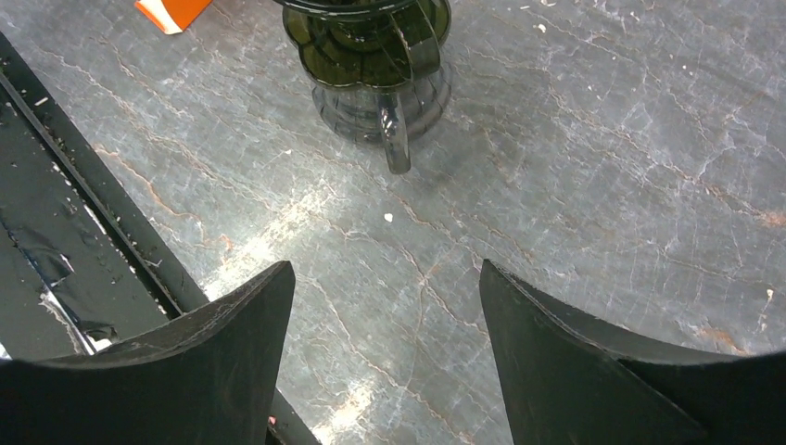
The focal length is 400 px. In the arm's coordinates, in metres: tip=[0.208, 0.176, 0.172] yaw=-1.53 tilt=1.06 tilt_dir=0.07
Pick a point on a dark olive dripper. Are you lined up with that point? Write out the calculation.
Dark olive dripper: at (371, 37)
Where the gripper would land, going straight down: (399, 282)
Offset right in the image ≈ -0.011 m
Offset up in the image ≈ 0.134 m
Image right, in the arm's axes = (cos(yaw), sin(yaw)) = (cos(-1.53), sin(-1.53)) = (0.041, -0.999)
Image up, in the arm's axes = (-sin(yaw), cos(yaw)) = (0.999, 0.041)
Move = offset right × image right + offset up × image up = -0.011 × (0.041, -0.999) + 0.134 × (0.999, 0.041) = (0.133, 0.016) m
Goal = tip + move = (0.208, 0.176) + (0.133, 0.016) = (0.341, 0.192) m
Distance to move = √(0.133² + 0.016²) = 0.134 m
Lined up (within 0.02 m)? 0.134 ≥ 0.02, so no
